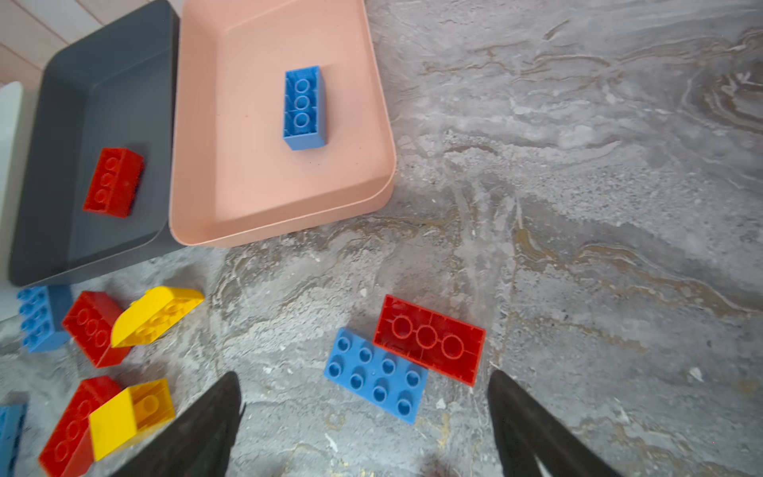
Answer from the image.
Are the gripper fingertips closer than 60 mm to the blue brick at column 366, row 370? No
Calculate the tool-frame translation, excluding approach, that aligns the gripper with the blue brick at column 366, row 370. Right: 4 mm, then down: 66 mm
